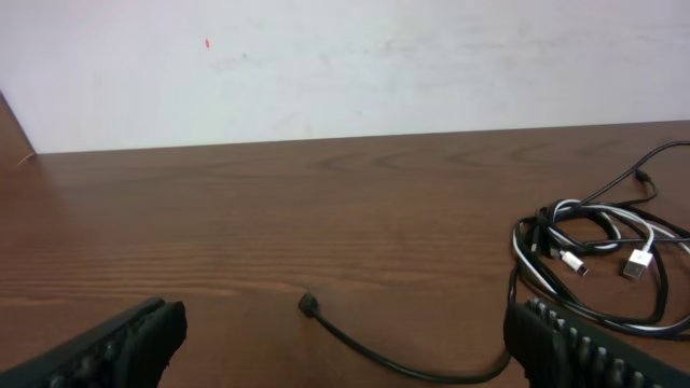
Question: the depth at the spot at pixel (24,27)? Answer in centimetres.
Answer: Estimated at 51.4 centimetres.

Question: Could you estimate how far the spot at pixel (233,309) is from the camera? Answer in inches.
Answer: Roughly 12.0 inches from the viewpoint.

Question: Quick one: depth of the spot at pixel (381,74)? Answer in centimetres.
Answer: Roughly 56.3 centimetres from the viewpoint.

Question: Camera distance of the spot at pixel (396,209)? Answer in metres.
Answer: Estimated at 0.421 metres.

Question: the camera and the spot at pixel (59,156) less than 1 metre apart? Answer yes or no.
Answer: Yes

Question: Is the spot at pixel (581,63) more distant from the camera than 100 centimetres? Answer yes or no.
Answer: No

